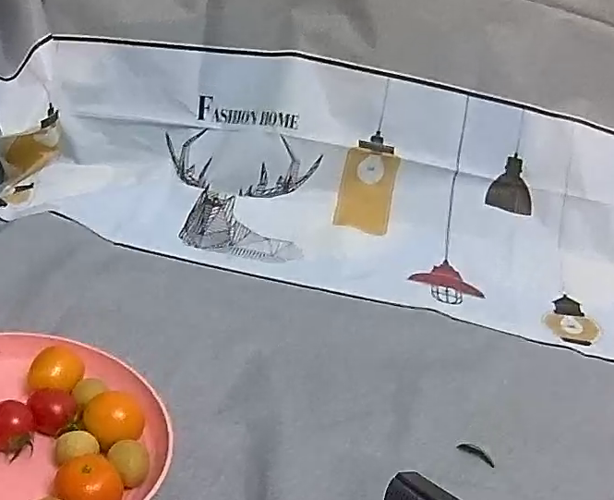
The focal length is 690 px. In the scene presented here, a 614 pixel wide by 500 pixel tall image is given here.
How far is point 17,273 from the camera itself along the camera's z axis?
0.558m

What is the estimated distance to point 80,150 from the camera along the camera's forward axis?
0.770 meters

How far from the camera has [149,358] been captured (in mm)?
512

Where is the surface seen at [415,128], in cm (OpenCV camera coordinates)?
(12.4, -13.6, 76.8)

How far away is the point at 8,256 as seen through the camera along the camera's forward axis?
1.885 feet

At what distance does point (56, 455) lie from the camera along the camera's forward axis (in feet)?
1.253

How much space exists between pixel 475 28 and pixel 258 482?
562mm

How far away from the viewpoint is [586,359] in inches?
24.39

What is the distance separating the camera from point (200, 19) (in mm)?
744

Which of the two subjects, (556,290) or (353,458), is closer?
(353,458)

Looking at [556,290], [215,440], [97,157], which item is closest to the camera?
[215,440]

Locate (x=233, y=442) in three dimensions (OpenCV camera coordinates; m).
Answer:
(-0.047, 0.128, 0.449)

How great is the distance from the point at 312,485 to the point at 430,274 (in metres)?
0.333

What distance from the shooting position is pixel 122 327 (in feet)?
1.768

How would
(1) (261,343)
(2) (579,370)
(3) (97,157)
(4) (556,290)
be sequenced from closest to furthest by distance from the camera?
(1) (261,343), (2) (579,370), (4) (556,290), (3) (97,157)

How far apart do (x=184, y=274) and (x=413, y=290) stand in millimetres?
224

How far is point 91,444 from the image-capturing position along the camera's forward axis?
384 millimetres

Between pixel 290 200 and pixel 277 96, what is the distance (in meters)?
0.115

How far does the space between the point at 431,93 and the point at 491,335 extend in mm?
285

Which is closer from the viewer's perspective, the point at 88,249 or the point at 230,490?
the point at 230,490

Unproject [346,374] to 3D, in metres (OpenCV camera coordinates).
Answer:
(0.033, 0.097, 0.541)

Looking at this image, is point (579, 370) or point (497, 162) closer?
point (579, 370)

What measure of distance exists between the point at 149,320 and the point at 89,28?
0.374m
